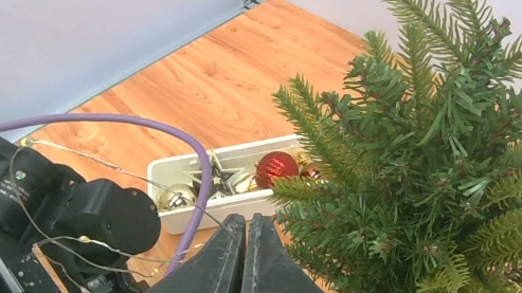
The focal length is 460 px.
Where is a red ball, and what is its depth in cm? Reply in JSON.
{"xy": [279, 165], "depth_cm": 61.3}
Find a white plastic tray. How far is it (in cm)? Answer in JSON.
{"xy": [237, 158], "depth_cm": 66.4}
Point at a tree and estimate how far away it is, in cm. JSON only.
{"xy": [425, 220], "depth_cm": 23.9}
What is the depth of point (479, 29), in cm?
22.5
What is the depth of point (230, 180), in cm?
65.1
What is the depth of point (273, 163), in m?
0.615
